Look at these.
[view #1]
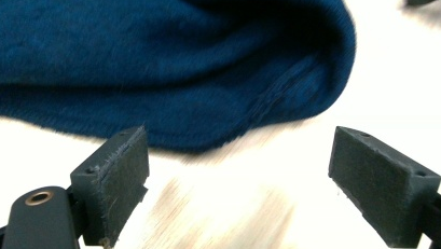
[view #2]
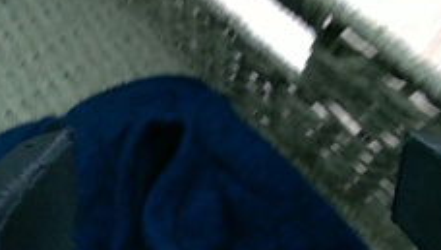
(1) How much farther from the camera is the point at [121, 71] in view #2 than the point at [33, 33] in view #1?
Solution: 11.4 cm.
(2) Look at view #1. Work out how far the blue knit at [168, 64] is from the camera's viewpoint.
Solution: 12.7 cm.
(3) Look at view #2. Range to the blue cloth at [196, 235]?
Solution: 18.0 cm.
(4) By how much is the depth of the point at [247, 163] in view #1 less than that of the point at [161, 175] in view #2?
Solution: 6.0 cm.
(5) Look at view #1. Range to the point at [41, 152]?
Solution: 12.3 cm.
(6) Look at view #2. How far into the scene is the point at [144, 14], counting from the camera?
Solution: 26.1 cm.
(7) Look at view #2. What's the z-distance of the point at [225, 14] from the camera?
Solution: 19.0 cm.
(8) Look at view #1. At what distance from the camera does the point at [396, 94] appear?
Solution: 15.1 cm.
